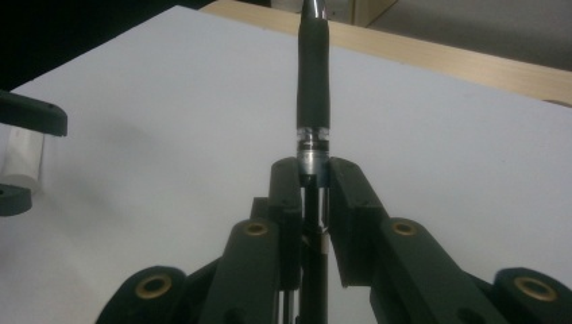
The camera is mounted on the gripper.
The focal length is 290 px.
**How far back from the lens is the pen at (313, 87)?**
3.5 in

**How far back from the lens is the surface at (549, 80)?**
12.1 in

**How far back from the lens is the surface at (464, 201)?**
8.2 in

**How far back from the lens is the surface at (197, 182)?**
9.5 in

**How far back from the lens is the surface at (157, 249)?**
8.2 in

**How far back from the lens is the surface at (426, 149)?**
9.6 in

